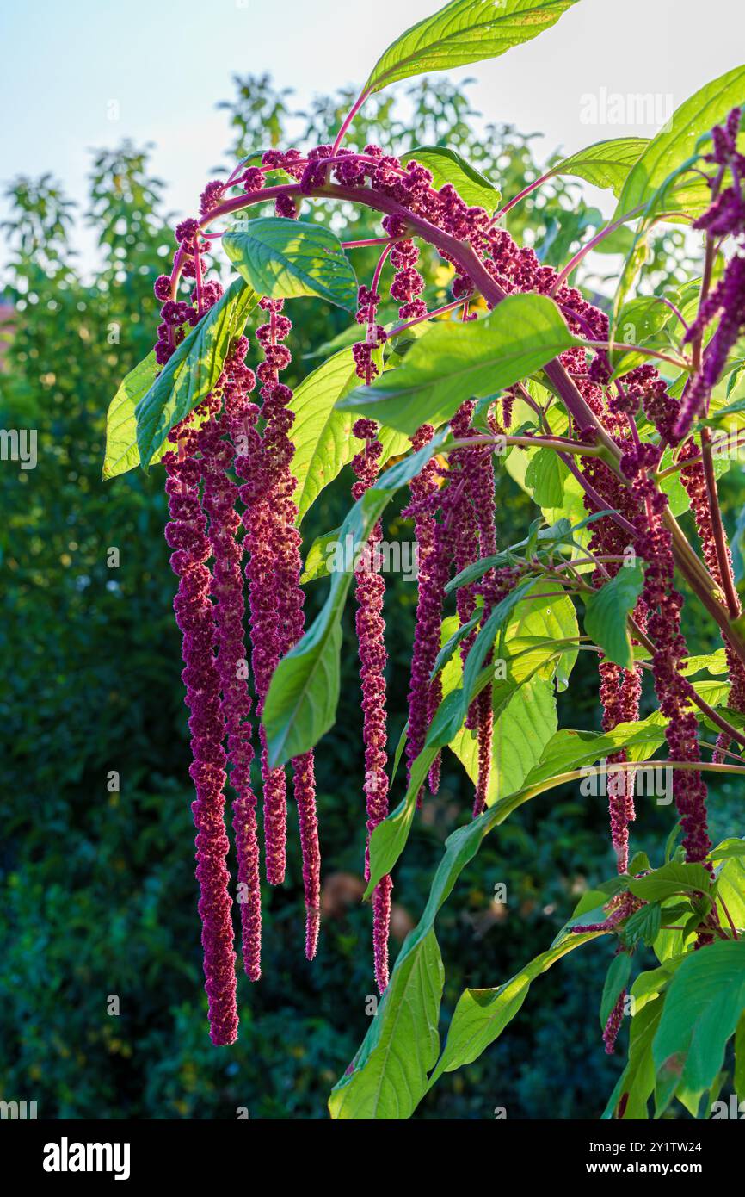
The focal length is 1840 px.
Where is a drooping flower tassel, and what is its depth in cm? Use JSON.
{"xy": [292, 629], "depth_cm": 100.5}
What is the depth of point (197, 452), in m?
1.014
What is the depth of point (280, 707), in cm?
88.1
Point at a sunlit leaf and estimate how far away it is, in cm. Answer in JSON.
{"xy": [292, 260], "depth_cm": 94.8}
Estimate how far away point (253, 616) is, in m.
0.986
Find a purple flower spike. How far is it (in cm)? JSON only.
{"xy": [202, 729], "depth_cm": 98.5}
